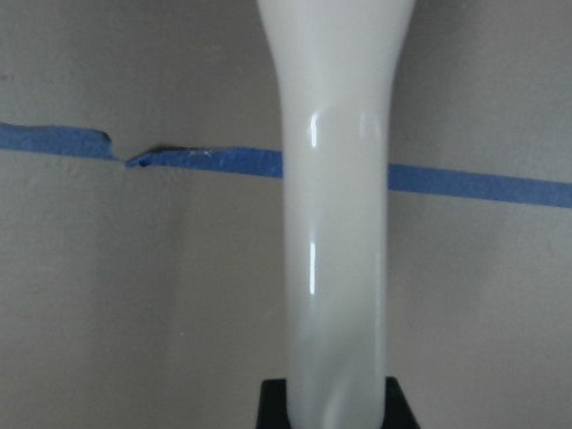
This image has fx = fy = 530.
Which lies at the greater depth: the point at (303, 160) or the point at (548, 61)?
As for the point at (303, 160) and the point at (548, 61), the farther away is the point at (548, 61).

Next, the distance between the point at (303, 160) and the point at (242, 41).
The point at (242, 41) lies at a distance from the point at (303, 160) of about 66 mm.

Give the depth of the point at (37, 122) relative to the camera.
The point at (37, 122) is at a depth of 169 mm.

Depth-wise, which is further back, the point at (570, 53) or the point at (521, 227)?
Of the point at (570, 53) and the point at (521, 227), the one sitting further away is the point at (521, 227).

